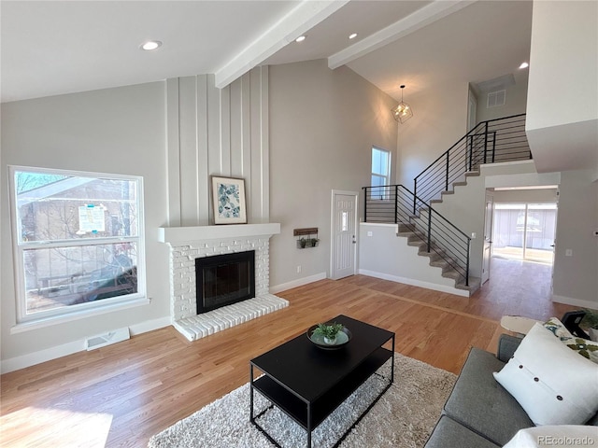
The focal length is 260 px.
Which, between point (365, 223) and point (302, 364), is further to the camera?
point (365, 223)

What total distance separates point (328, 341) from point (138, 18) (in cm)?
271

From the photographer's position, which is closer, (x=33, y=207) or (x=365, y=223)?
(x=33, y=207)

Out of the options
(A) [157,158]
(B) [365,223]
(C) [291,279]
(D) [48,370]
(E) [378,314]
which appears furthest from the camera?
(B) [365,223]

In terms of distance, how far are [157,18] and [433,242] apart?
6.09 metres

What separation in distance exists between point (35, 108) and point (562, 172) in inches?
289

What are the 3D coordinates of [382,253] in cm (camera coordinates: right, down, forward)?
(192, 68, 590)

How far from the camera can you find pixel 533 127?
7.13ft

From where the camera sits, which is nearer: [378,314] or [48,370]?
[48,370]

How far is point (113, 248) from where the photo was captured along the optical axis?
309cm

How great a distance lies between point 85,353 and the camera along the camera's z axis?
110 inches

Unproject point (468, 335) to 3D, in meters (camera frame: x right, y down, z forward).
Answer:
(2.13, 1.40, 3.23)

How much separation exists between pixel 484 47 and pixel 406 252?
4.25m

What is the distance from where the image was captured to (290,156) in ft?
16.0

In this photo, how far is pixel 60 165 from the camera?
265 cm

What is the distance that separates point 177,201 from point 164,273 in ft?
3.25

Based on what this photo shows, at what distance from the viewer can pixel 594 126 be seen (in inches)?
80.0

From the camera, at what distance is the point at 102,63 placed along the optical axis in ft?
7.27

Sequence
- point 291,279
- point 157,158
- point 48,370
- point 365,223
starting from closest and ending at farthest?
point 48,370, point 157,158, point 291,279, point 365,223

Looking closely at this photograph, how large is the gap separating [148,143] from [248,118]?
5.26 feet

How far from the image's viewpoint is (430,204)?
19.7ft

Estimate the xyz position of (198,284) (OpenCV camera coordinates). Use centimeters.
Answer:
(-143, 86, 366)

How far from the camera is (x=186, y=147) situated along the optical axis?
3.51 metres
